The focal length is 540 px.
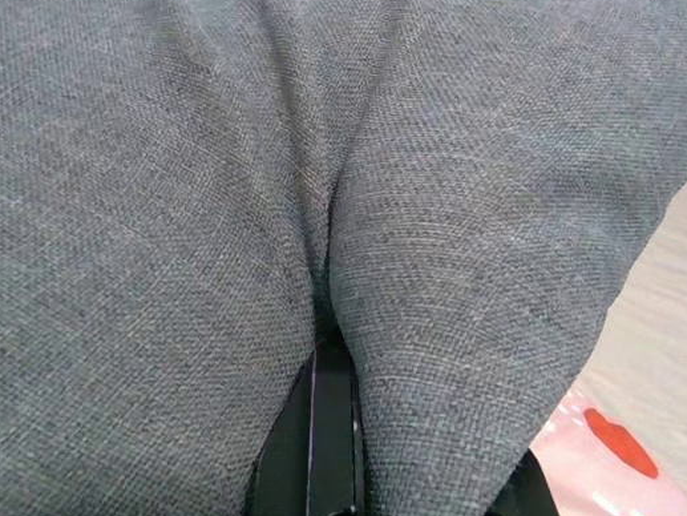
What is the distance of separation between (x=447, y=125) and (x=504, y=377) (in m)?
0.047

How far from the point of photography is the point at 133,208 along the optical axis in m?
0.090

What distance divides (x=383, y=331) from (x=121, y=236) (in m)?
0.044

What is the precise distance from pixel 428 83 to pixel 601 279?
4.7cm

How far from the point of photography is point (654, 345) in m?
0.650

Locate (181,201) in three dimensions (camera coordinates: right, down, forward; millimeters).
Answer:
(-28, -10, 94)

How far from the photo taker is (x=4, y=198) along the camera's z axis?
83mm

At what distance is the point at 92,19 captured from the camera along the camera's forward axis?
4.50 inches

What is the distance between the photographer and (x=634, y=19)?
116 mm

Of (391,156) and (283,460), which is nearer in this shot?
(283,460)

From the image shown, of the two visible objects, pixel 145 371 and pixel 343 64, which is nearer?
pixel 145 371

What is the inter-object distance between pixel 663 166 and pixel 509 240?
44mm

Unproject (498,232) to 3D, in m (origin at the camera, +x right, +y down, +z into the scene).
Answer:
(0.024, -0.004, 0.083)

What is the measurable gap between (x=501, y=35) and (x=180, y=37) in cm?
6.6

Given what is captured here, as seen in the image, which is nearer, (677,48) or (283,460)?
(283,460)

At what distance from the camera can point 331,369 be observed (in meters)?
0.084

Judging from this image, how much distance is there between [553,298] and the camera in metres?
0.079

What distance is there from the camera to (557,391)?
0.239 ft

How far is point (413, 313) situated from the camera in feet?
0.251

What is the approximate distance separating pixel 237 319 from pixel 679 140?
92 mm

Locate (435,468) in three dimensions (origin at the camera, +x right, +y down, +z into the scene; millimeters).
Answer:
(11, 25, 63)
